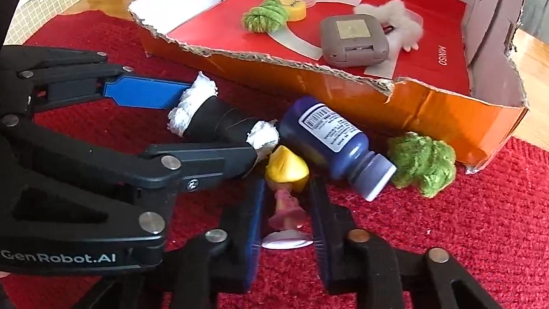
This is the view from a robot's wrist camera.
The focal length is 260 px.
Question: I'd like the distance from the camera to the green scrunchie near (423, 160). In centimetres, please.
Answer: 10.9 cm.

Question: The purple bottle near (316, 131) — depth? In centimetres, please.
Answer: 11.9 cm.

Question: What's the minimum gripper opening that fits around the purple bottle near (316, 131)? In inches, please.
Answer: 0.9 in.

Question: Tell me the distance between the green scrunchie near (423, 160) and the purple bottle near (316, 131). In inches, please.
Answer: 2.1 in.

